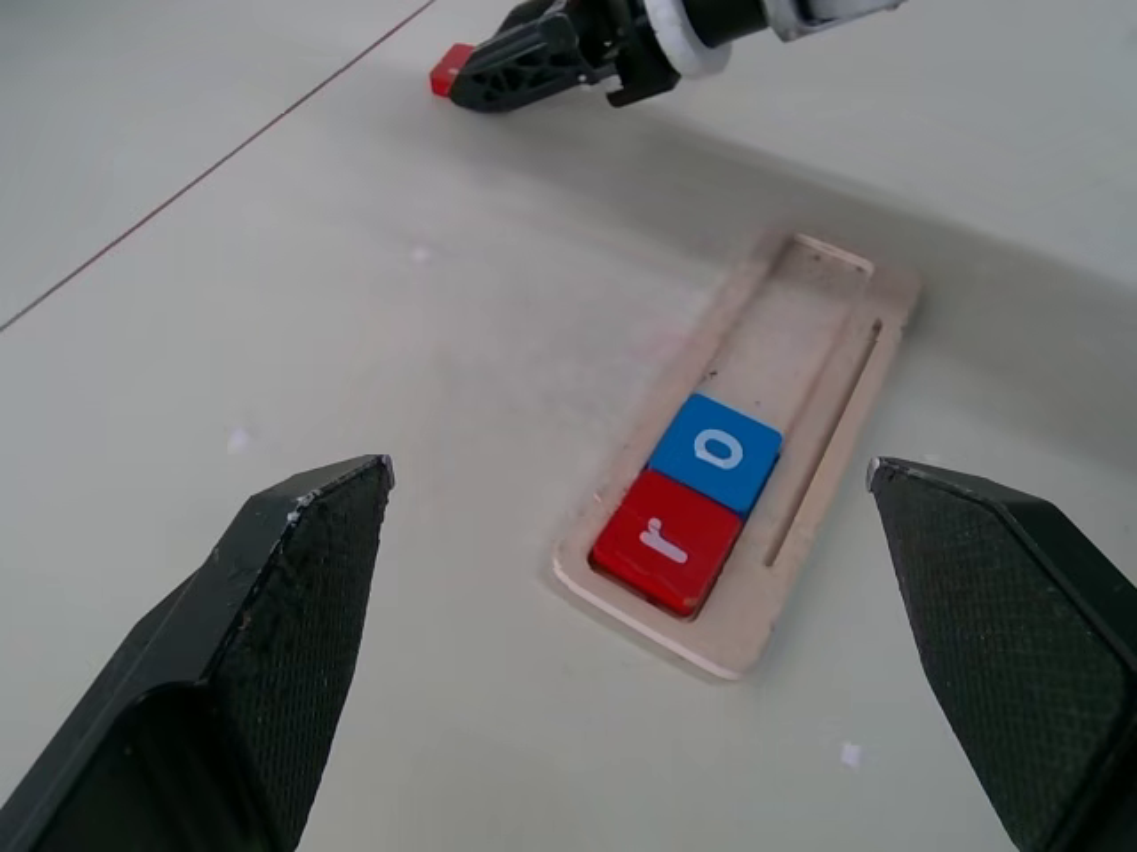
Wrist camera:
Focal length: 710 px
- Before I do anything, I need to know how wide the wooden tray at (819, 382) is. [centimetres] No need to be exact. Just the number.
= 6
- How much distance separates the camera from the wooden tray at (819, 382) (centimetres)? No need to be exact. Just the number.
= 22
